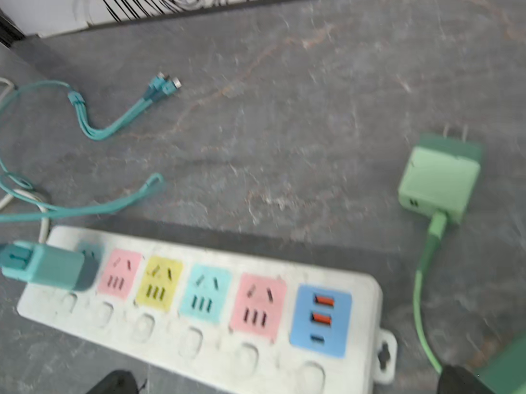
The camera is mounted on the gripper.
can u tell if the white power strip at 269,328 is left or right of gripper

Left

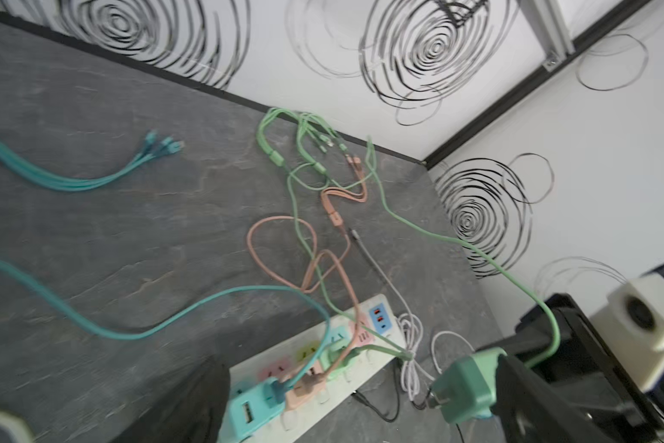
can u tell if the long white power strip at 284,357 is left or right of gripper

Left

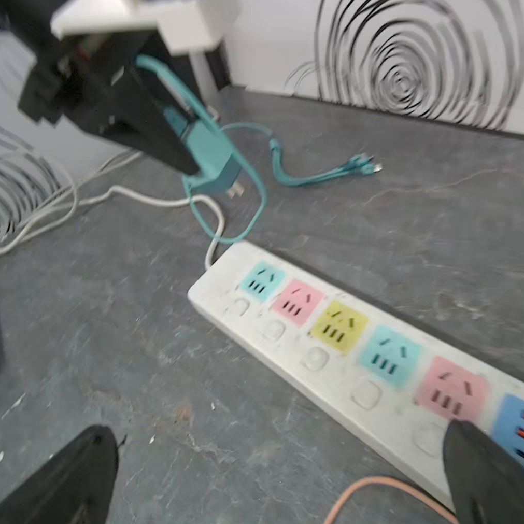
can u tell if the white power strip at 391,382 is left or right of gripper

Right

